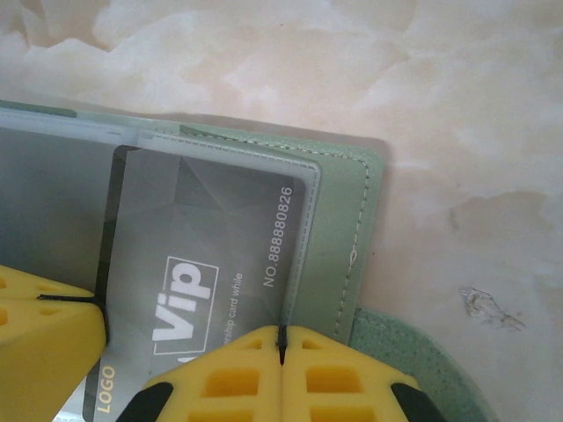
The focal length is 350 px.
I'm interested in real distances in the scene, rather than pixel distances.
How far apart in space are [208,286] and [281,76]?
0.063 meters

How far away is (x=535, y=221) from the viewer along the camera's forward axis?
8.4cm

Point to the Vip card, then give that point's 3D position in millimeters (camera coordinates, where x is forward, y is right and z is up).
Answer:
(220, 264), at (94, -17, -13)

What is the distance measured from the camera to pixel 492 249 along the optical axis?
0.283 ft

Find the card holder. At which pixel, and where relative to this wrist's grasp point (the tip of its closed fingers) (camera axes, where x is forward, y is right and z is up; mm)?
(345, 220), offset (-3, 16, 34)

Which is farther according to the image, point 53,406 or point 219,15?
point 219,15

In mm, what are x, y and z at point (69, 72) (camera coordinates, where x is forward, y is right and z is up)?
(118, -73, 49)

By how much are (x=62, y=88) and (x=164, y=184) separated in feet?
0.202

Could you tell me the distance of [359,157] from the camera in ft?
0.297

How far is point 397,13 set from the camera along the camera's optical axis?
0.301ft

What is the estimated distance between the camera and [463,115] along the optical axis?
8.8 cm

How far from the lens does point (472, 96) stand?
87 millimetres

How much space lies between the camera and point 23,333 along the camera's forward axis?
0.072 metres

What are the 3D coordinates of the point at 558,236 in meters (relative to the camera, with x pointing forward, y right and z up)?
(0.083, 0.067, -0.005)

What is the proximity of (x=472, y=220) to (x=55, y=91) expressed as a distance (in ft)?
0.456

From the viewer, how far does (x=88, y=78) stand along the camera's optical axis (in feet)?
0.382

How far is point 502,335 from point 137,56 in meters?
0.133
